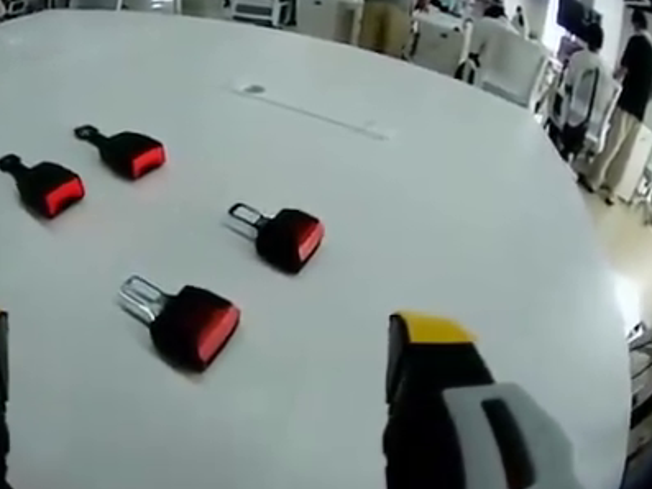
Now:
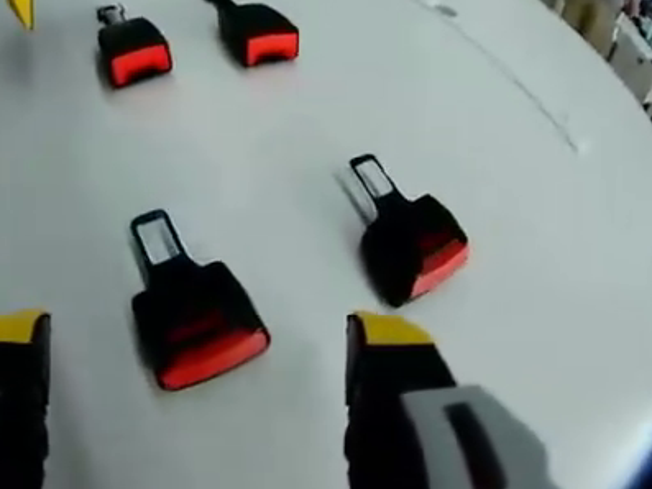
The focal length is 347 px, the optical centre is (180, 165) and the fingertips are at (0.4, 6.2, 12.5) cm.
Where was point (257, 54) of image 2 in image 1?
[139, 168]
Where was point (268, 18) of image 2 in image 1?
[137, 141]
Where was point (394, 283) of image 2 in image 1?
[288, 261]
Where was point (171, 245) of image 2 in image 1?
[150, 289]
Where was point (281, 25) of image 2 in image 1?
[148, 143]
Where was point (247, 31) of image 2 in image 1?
[128, 155]
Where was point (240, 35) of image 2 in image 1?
[122, 158]
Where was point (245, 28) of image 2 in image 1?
[124, 153]
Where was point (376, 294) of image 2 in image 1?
[279, 270]
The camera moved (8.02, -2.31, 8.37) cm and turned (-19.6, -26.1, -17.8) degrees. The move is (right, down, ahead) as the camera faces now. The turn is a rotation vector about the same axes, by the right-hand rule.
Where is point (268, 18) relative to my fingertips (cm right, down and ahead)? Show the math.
Match in image 1: (137, 141)
Lens distortion: too large to triangulate
Depth ≈ 25.2 cm
Right of the camera ≈ 7.0 cm
Down from the camera ≈ -11.6 cm
Offset = (right, down, depth) - fingertips = (7.0, -11.6, 25.2) - (0.4, 6.2, 12.5) = (6.6, -17.8, 12.7) cm
If I closed now, would that point be between the fingertips? no
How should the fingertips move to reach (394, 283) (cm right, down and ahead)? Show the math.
Match in image 1: (288, 261)
Lens distortion: too large to triangulate
Depth ≈ 13.6 cm
Right of the camera ≈ 10.3 cm
Down from the camera ≈ 5.7 cm
Offset = (right, down, depth) - fingertips = (10.3, 5.7, 13.6) - (0.4, 6.2, 12.5) = (9.9, -0.5, 1.1) cm
If I closed now, would that point be between the fingertips? no
